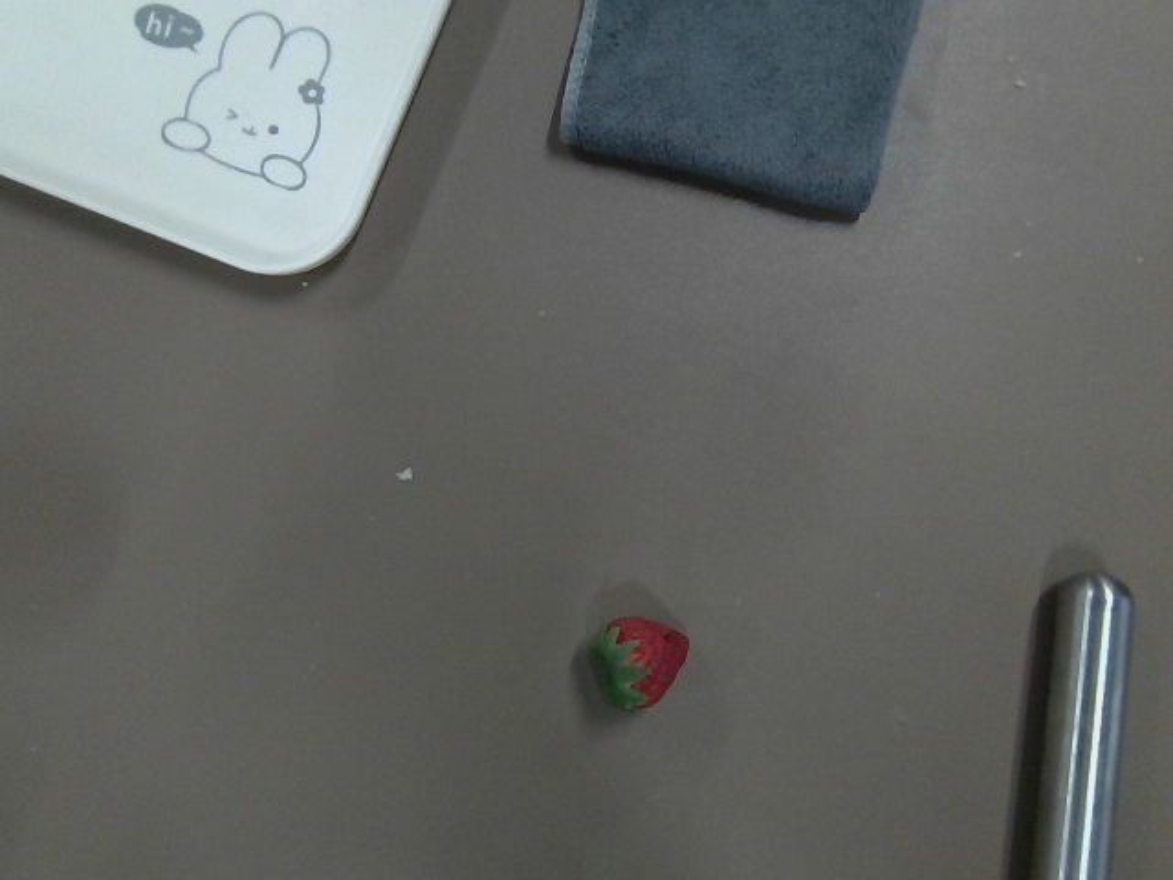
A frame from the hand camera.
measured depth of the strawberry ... 29 centimetres
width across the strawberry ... 3 centimetres
